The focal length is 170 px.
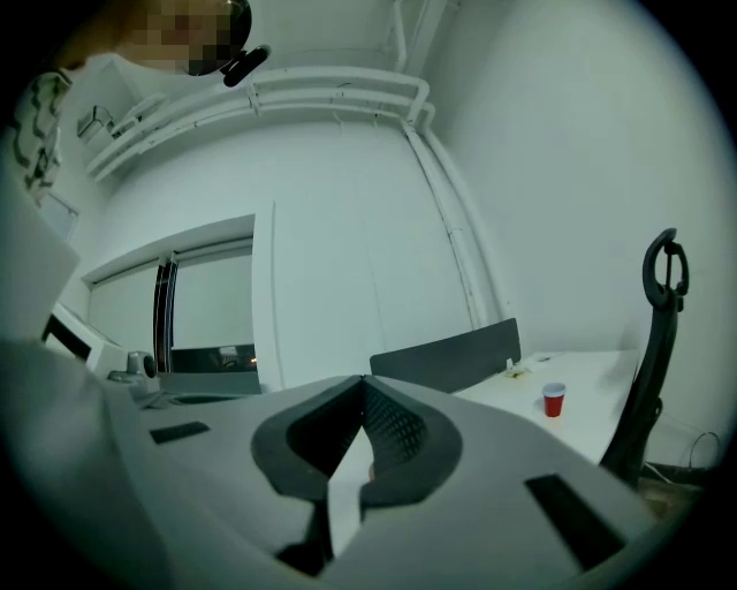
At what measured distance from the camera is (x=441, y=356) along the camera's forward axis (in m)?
0.675

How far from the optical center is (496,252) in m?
0.903

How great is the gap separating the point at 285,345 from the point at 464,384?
811 mm

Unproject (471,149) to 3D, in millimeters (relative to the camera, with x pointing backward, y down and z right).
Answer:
(-910, -1005, 723)

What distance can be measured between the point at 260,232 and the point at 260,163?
0.586m

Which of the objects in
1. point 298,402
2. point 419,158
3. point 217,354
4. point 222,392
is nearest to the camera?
point 298,402

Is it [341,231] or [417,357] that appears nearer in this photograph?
[417,357]

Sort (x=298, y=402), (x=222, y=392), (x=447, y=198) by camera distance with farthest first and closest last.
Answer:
(x=447, y=198) → (x=222, y=392) → (x=298, y=402)

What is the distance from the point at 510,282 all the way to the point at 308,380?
1179 millimetres

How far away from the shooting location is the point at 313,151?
0.964 metres

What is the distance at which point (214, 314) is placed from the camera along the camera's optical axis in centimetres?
80.2

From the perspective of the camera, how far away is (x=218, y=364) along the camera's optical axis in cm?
74.7

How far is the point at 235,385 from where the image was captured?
537 millimetres

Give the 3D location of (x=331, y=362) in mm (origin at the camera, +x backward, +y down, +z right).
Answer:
(-714, 302, -161)

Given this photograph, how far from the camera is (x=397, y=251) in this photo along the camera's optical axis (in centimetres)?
88.2

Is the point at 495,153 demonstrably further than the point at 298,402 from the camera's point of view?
Yes

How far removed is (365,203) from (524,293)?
3.379ft

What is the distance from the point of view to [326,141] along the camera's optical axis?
3.306 ft

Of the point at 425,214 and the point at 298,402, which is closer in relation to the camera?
the point at 298,402

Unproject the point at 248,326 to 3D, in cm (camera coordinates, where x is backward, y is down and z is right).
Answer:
(-82.4, 18.5, -64.9)

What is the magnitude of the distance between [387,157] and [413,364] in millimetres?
1308

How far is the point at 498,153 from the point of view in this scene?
2.437 ft

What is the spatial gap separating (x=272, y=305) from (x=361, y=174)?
0.917m
